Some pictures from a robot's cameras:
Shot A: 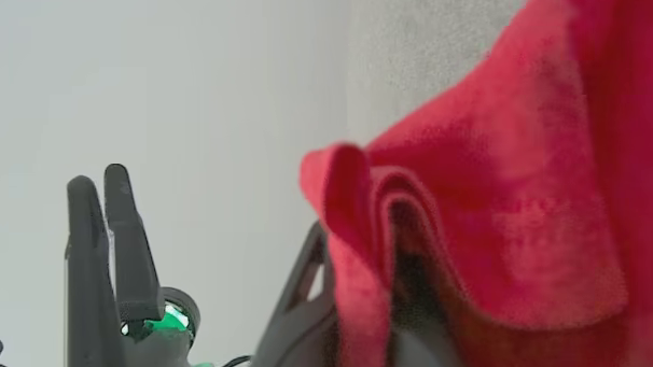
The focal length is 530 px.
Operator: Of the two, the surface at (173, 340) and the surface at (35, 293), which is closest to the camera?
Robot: Between the surface at (173, 340) and the surface at (35, 293), the one more in the foreground is the surface at (173, 340).
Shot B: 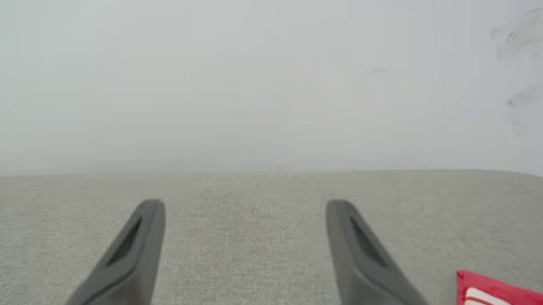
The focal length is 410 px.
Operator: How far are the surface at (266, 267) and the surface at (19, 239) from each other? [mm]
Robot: distance from the surface at (266, 267) to the surface at (19, 239) is roughly 237mm
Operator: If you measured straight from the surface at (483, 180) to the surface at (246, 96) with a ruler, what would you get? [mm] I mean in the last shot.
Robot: Taking depth into account, the surface at (483, 180) and the surface at (246, 96) are 340mm apart.
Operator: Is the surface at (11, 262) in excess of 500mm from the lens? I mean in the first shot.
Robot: Yep
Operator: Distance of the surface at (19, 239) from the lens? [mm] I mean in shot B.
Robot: The camera is separated from the surface at (19, 239) by 358mm.
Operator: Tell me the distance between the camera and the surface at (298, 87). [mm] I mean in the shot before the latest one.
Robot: From the look of it, the surface at (298, 87) is 771mm from the camera.
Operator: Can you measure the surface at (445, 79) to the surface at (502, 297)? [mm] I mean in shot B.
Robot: Going straight from the surface at (445, 79) to the surface at (502, 297) covers 407mm.
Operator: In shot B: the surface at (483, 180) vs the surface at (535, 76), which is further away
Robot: When the surface at (483, 180) and the surface at (535, 76) are compared by camera distance, the farther is the surface at (535, 76).
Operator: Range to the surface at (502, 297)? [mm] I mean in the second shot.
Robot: The range from the camera to the surface at (502, 297) is 273mm.
